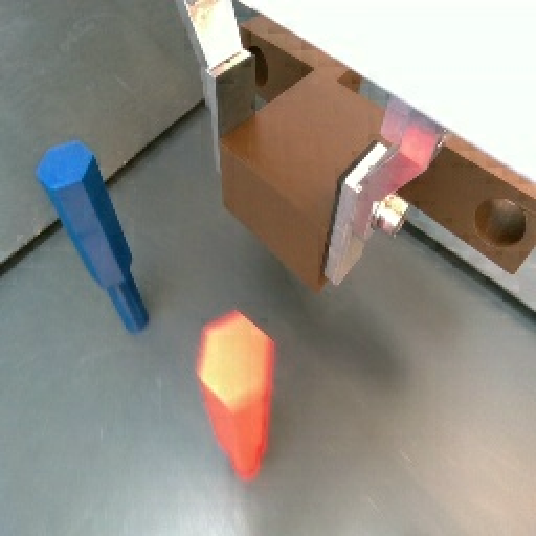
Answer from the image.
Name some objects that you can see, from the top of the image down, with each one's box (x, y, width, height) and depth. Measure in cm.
1. blue hexagonal peg: [36, 140, 113, 193]; 13.0 cm
2. red hexagonal peg: [197, 312, 77, 167]; 9.6 cm

